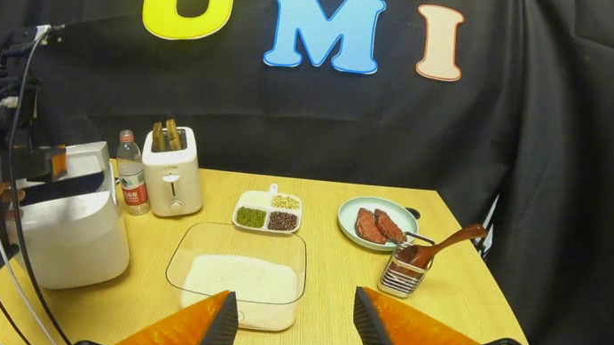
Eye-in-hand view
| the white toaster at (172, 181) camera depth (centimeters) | 52 |
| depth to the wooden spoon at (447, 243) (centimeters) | 42 |
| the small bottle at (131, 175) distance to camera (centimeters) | 51 |
